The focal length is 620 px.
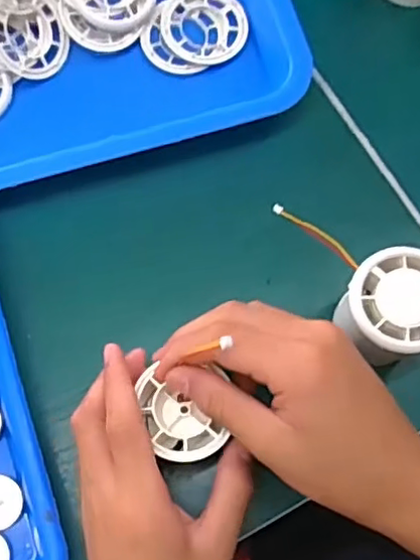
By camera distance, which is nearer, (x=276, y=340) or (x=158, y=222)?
(x=276, y=340)

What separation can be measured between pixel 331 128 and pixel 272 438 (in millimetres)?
237

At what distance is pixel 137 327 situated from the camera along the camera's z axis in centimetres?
45.7

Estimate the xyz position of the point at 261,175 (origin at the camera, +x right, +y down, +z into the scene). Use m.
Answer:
(0.035, -0.071, 0.453)

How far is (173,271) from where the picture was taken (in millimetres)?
460

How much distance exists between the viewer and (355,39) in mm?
483

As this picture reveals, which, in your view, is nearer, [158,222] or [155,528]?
[155,528]

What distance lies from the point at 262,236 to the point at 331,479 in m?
0.217

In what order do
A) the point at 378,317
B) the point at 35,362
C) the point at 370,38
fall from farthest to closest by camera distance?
the point at 370,38 > the point at 35,362 > the point at 378,317

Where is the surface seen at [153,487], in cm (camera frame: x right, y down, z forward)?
(-2.7, 10.2, 29.1)

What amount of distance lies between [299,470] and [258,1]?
31.3 centimetres

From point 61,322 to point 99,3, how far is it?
0.213 meters

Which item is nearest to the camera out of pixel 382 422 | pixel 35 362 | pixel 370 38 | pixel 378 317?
pixel 382 422

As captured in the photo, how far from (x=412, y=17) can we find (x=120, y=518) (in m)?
0.392

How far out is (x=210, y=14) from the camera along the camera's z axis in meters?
0.447

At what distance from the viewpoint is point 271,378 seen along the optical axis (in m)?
0.280

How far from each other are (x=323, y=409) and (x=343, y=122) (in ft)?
0.758

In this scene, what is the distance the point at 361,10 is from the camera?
0.479 metres

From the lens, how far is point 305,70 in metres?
0.413

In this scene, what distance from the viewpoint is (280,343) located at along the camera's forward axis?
283mm

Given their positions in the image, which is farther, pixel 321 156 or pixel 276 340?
pixel 321 156

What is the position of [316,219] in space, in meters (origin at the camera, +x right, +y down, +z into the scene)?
(0.073, -0.040, 0.445)

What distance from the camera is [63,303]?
437 millimetres
